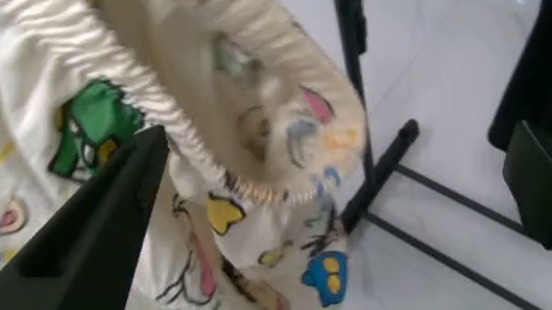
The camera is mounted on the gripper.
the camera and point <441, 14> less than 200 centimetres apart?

Yes

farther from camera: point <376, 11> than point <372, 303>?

Yes

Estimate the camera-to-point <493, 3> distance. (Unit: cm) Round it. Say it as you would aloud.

One hundred twenty-eight centimetres

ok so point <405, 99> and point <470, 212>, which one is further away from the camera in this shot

Point <405, 99>

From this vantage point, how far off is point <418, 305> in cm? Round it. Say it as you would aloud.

Ninety-three centimetres

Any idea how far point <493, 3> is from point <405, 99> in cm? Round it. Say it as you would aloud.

Forty-two centimetres

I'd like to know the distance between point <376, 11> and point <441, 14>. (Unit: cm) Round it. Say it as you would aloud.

Nineteen centimetres

